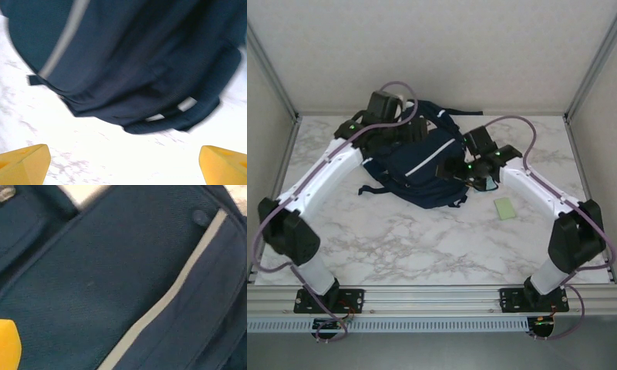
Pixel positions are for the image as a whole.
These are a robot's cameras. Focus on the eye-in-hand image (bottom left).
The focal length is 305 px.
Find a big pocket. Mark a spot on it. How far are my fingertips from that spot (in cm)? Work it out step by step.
Where the fingertips would meet: pixel (159, 339), depth ≈ 9.5 cm
Big pocket: pixel (143, 316), depth ≈ 26.2 cm
Forward = object depth - fingertip depth = 26.2 - 9.5 = 16.7 cm
Right of the fingertips ≈ -1.2 cm
Down from the fingertips ≈ 3.2 cm
Distance = √(forward² + right² + down²) = √(16.7² + (-1.2)² + 3.2²) = 17.0 cm
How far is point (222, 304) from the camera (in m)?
0.28
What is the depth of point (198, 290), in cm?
28.1
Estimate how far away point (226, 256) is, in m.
0.30
